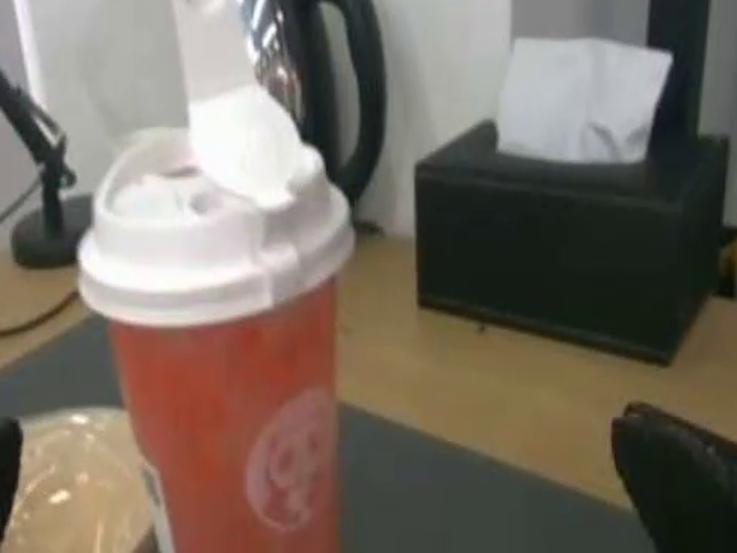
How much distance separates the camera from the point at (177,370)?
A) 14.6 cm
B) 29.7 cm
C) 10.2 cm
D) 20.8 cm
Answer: D
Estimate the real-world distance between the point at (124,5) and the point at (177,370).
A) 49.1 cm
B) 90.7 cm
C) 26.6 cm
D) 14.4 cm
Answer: B
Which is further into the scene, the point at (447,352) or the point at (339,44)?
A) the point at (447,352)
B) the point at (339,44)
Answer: B
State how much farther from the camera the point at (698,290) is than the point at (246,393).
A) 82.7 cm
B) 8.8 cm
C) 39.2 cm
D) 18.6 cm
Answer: C
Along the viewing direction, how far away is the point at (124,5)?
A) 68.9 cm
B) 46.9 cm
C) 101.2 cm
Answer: C
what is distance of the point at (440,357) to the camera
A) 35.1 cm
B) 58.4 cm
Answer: B
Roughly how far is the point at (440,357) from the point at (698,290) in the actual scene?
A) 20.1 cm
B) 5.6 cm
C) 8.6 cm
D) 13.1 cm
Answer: A
